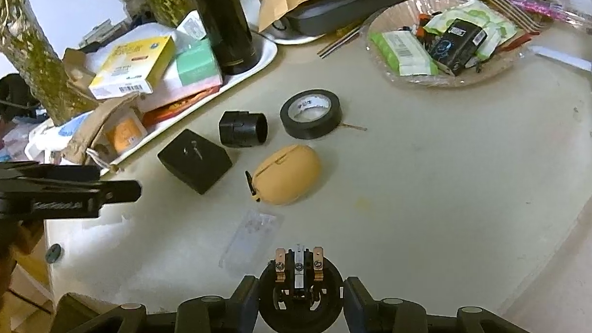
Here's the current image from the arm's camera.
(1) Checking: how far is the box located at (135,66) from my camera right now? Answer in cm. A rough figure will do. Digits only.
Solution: 45
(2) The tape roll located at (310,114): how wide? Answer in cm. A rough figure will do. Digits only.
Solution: 7
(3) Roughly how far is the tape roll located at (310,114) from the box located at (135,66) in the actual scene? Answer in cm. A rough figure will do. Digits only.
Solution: 26
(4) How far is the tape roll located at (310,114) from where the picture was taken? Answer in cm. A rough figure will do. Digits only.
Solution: 43
